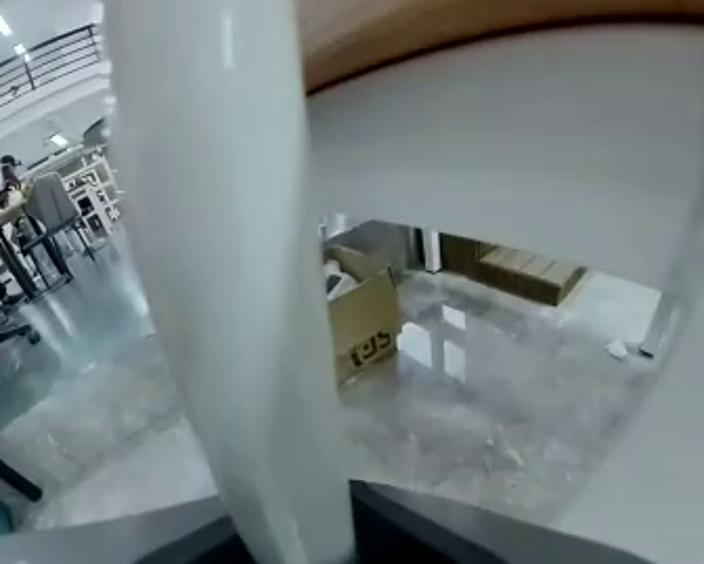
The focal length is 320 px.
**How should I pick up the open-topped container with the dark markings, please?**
Support it from underneath, keeping it upright

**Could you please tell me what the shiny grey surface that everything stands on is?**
A glossy, polished floor

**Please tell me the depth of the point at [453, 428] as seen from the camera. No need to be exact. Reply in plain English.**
I'd estimate 73 centimetres.

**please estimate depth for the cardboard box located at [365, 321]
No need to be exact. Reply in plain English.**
The camera is 89 centimetres from the cardboard box located at [365, 321].

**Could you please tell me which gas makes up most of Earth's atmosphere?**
Nitrogen

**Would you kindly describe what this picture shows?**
It is a wide-angle indoor view from low down, with a large pale column-like shape in front, an open container with dark markings on a shiny grey floor behind it, and a chair and desk area off to the left.

